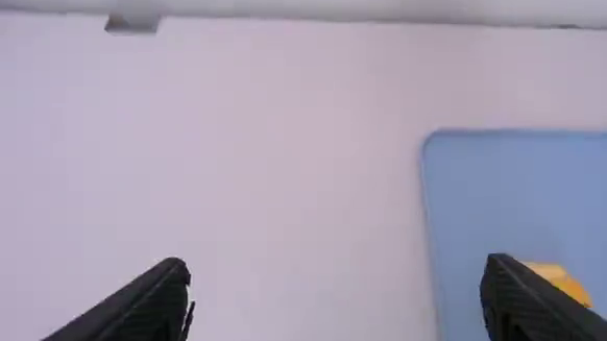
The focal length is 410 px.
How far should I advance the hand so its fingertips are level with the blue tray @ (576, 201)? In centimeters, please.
26.5
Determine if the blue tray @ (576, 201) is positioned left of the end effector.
no
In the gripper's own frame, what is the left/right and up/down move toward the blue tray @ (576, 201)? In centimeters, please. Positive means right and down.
(24.0, 17.1)
